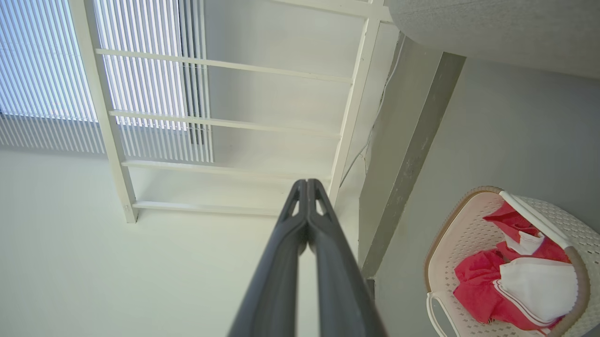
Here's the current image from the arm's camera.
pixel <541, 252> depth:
32 cm
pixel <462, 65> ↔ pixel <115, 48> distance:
105 cm
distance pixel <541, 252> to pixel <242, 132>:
100 cm
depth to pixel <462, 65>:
59 cm
